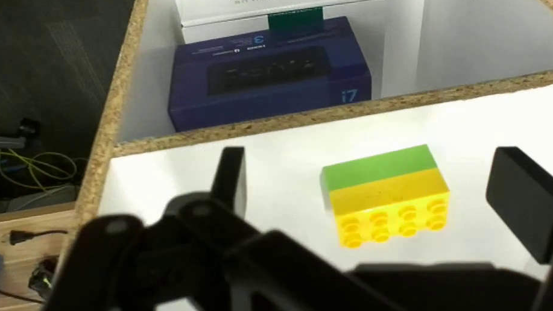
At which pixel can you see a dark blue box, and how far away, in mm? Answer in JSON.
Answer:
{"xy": [270, 75], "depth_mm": 395}

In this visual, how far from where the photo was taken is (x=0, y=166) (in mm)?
1638

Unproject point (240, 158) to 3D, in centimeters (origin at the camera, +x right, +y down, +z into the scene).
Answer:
(-1.1, 0.1, 14.4)

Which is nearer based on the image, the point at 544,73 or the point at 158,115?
the point at 544,73

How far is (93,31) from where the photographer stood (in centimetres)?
136.0

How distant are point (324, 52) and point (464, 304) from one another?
0.348 metres

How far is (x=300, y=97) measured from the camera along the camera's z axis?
0.382 meters

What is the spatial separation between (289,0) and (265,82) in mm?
109

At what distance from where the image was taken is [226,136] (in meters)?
0.247

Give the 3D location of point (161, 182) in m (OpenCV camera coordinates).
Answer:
(-0.067, 0.016, 0.264)

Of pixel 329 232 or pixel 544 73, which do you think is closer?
pixel 544 73

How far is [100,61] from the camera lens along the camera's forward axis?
1.434m

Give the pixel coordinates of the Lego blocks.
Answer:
(388, 188)

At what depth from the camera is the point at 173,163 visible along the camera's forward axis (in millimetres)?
254

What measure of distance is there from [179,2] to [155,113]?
0.614 ft

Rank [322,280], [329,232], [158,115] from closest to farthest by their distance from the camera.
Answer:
1. [322,280]
2. [329,232]
3. [158,115]

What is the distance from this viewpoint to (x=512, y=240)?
1.110 ft

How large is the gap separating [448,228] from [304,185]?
0.122 meters

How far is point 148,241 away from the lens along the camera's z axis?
108 millimetres
